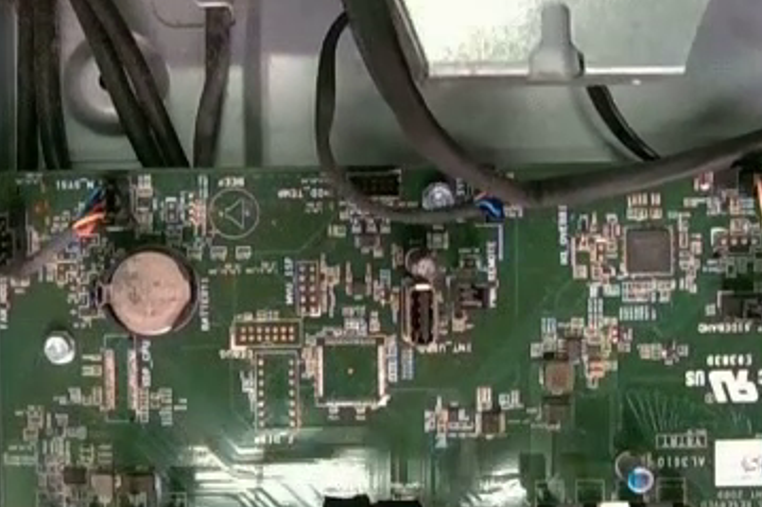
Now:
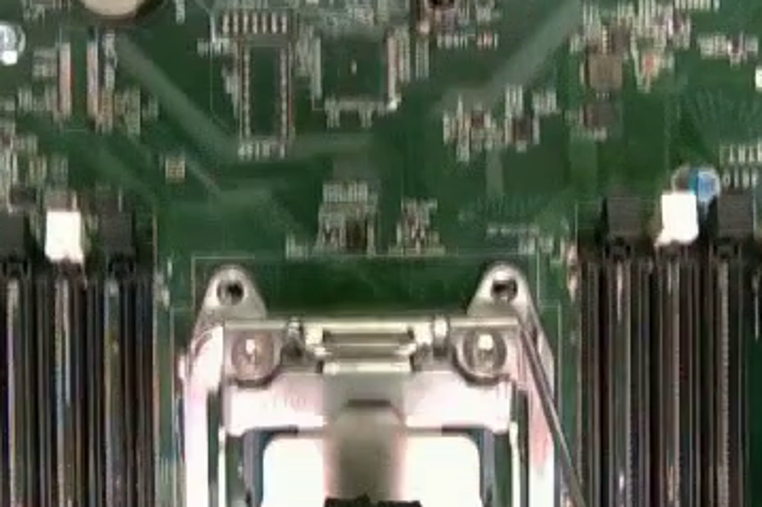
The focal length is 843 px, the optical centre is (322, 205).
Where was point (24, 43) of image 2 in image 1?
[74, 350]
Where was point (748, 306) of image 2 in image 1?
out of view
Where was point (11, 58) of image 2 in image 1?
[64, 362]
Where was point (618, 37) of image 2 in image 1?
[571, 344]
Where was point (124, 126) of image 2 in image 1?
[159, 418]
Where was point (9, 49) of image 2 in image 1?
[62, 356]
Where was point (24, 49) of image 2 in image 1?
[74, 355]
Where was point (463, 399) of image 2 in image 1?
out of view
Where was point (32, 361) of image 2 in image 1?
out of view
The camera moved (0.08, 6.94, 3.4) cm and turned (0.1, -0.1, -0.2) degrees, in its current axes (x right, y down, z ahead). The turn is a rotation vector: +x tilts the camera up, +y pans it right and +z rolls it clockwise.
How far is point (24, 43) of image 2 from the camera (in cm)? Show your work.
Same point in image 1: (74, 350)
Lens distortion: small
With the camera's turn undone = (74, 350) rotated by (-0.1, 0.1, 0.2) degrees = (75, 351)
Disparity in y = 351 - 43 = 308 px
Pixels from centre = 351 - 205 = 146 px
Depth = (focal length · move down - pixels from centre · move ahead) / disparity = (843 · 6.94 - 146 · 3.4) / 308 = (5850.42 - 496.4) / 308 = 5354.02 / 308 = 17.4 cm
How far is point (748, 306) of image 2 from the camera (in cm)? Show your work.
Same point in image 1: out of view, so can't triangulate
Estimated depth ≈ 16.6 cm
